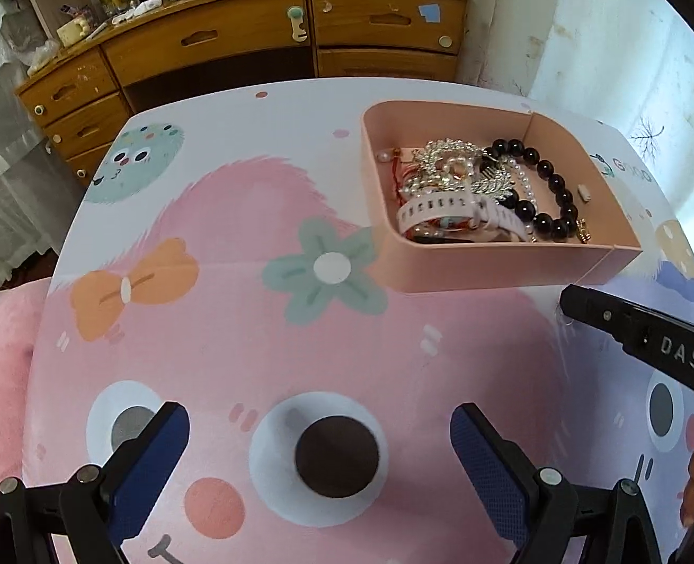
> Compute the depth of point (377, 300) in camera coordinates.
It's about 180mm away.
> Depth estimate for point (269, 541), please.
Around 118mm.
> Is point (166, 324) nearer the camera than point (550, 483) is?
no
